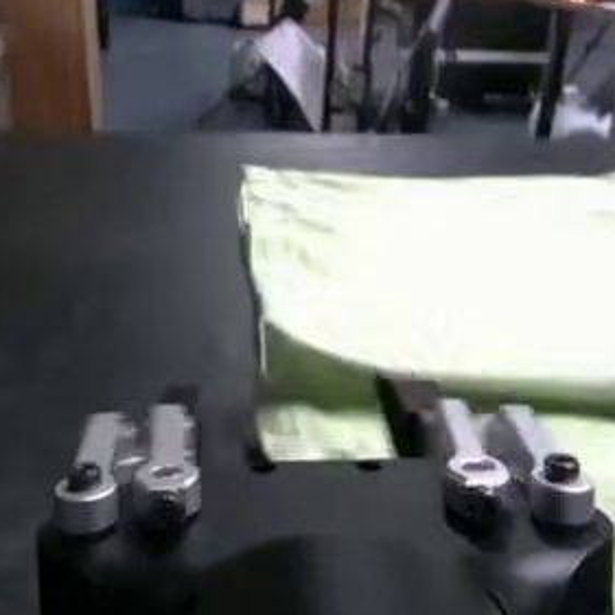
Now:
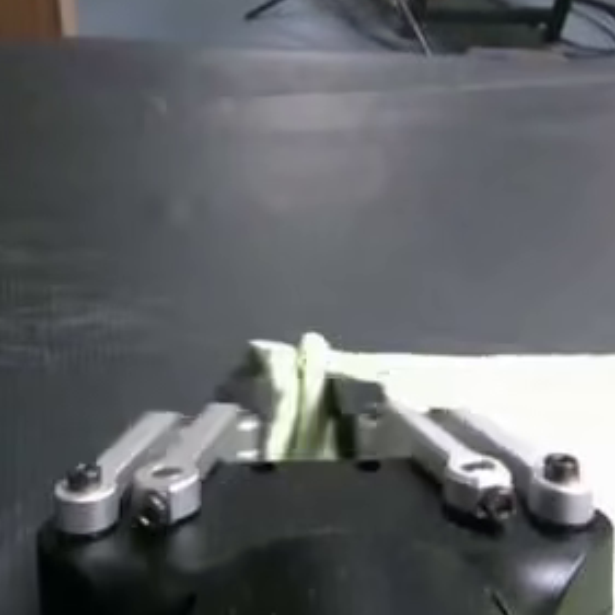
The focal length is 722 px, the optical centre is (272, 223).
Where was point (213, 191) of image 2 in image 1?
[202, 191]
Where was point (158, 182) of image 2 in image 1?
[168, 188]
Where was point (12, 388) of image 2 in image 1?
[83, 260]
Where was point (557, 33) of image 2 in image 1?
hidden
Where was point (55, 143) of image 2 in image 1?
[104, 174]
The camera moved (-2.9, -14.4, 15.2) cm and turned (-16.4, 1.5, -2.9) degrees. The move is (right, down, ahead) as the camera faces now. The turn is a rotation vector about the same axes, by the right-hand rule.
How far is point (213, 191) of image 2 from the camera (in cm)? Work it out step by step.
In image 1: (202, 191)
Lens distortion: small
With the camera's turn undone = (202, 191) rotated by (16.4, -1.5, 2.9) degrees = (185, -29)
Disparity in y = -29 − 191 = -220 px
Pixels from centre = -29 − 223 = -252 px
Depth = (focal length × move down − pixels from centre × move ahead) / disparity = (722 × (-14.4) − (-252) × 15.2) / (-220) = (-10396.8 − (-3830.4)) / (-220) = -6566.4 / (-220) = 29.8 cm
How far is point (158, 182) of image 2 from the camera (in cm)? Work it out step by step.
In image 1: (168, 188)
Lens distortion: small
With the camera's turn undone = (168, 188) rotated by (16.4, -1.5, 2.9) degrees = (149, -35)
Disparity in y = -35 − 182 = -217 px
Pixels from centre = -35 − 223 = -258 px
Depth = (focal length × move down − pixels from centre × move ahead) / disparity = (722 × (-14.4) − (-258) × 15.2) / (-217) = (-10396.8 − (-3921.6)) / (-217) = -6475.2 / (-217) = 29.8 cm
